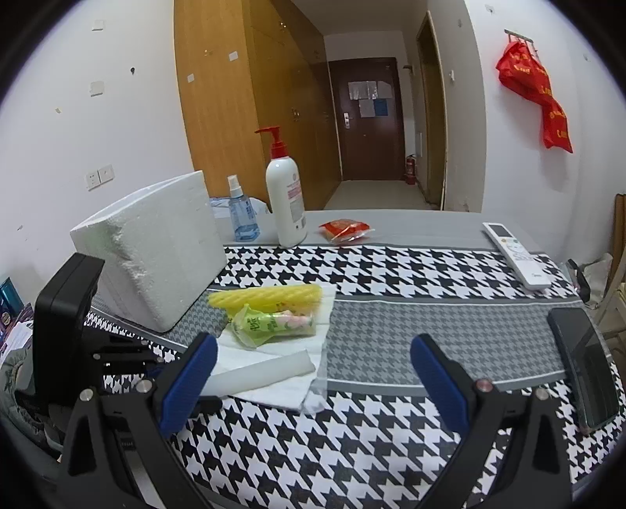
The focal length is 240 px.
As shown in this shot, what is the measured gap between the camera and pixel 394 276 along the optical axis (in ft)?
0.979

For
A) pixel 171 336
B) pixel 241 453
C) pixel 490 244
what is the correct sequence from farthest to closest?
pixel 490 244, pixel 171 336, pixel 241 453

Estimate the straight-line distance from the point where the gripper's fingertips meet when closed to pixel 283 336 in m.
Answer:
0.115

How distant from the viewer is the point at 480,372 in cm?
16.0

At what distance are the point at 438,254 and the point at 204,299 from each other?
1.135 feet

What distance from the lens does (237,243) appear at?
45.1 centimetres

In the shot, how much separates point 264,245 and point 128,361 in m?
0.313

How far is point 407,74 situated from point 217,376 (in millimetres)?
3985

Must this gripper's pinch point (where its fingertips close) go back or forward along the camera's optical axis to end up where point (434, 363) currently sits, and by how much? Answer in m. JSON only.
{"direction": "back", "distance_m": 0.046}

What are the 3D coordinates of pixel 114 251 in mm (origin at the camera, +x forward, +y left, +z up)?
(190, 212, 16)

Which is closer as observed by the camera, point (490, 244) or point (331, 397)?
point (331, 397)

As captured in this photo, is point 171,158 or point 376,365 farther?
point 171,158

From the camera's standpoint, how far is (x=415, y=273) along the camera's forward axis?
11.64 inches

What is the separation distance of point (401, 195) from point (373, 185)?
2.027ft

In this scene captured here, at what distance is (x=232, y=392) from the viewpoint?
18.3cm

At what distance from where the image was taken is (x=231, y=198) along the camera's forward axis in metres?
0.416

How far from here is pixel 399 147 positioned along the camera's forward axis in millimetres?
3187

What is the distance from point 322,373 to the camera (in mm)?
196

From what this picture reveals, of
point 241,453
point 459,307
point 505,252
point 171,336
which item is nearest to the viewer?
point 241,453

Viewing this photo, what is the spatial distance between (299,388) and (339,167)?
3.795 meters

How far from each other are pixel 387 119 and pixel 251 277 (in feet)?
12.021

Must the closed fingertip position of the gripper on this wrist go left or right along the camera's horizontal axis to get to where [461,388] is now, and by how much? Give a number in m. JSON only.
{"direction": "right", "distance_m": 0.051}

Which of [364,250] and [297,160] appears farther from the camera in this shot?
[297,160]

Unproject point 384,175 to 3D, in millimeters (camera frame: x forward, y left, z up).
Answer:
(3507, -1135, 1444)

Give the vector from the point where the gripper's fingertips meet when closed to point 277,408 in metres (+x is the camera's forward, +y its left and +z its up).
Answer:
(0.042, 0.030, -0.080)

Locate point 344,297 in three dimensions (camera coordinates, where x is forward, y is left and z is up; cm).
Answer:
(27.9, -3.6, -3.6)

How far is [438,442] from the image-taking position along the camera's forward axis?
4.79 inches
